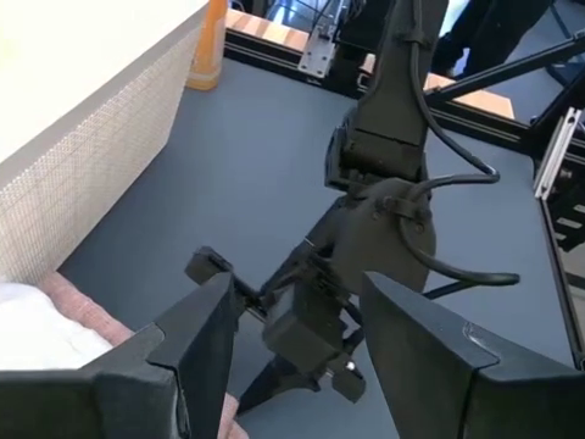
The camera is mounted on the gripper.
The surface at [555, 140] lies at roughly 708 millimetres from the camera.
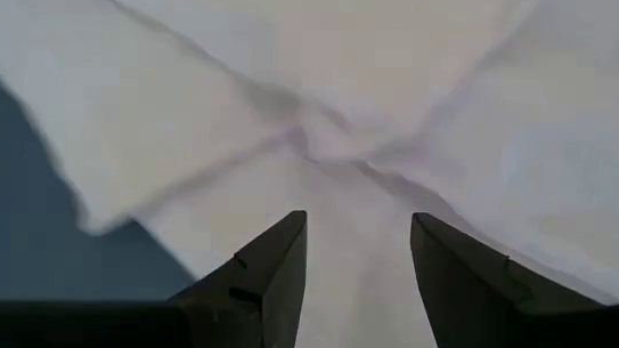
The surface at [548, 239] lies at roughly 156 millimetres from the camera.
